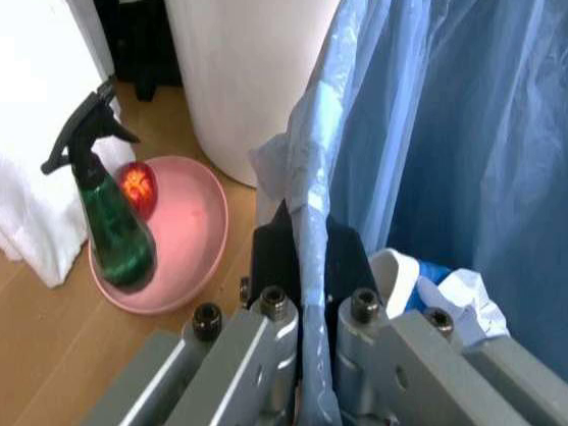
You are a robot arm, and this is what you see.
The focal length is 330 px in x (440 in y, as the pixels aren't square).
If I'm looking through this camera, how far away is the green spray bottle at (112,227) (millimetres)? 414 millimetres
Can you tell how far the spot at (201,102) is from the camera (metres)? 0.498 metres
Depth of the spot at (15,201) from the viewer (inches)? 15.8 inches
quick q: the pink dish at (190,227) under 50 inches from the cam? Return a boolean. True
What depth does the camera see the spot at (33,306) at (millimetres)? 465 millimetres
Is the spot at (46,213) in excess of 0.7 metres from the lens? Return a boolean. False
